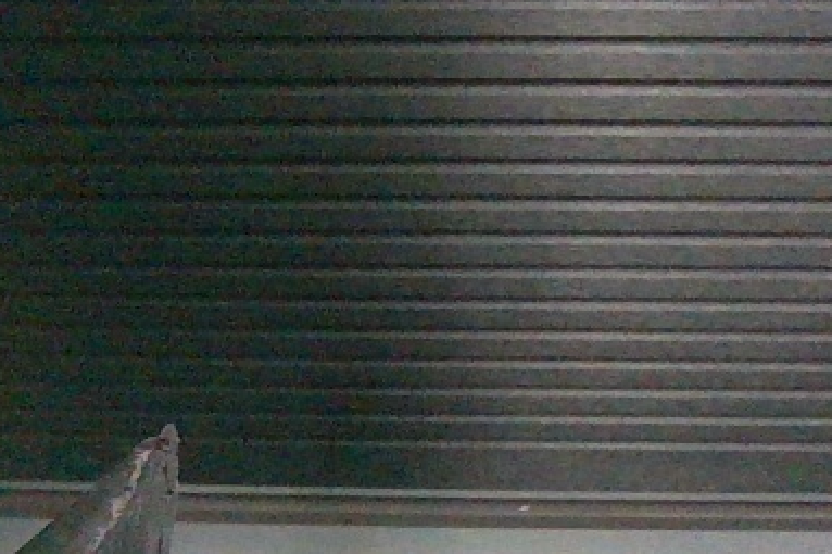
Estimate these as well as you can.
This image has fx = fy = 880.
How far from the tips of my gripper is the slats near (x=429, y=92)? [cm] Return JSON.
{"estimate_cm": 37.0}
